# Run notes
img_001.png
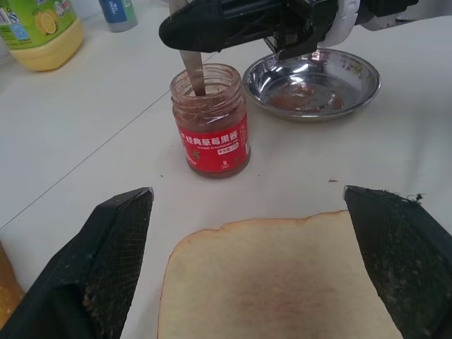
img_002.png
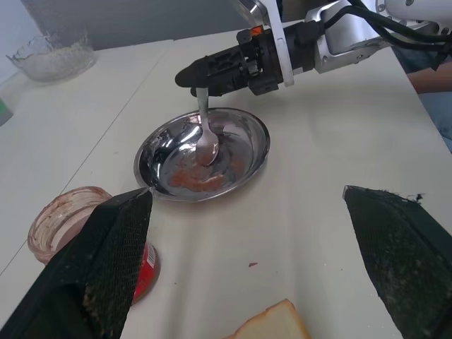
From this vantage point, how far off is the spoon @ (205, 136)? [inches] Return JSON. {"result_in": 12.3}
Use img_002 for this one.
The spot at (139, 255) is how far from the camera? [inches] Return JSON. {"result_in": 3.4}
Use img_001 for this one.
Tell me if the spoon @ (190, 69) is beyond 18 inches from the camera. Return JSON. {"result": false}
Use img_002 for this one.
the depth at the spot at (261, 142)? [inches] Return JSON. {"result_in": 10.7}
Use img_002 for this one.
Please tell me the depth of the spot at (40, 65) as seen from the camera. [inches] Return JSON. {"result_in": 21.2}
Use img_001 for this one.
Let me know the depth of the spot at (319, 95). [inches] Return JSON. {"result_in": 12.0}
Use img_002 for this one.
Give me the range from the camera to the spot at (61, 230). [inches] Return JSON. {"result_in": 6.7}
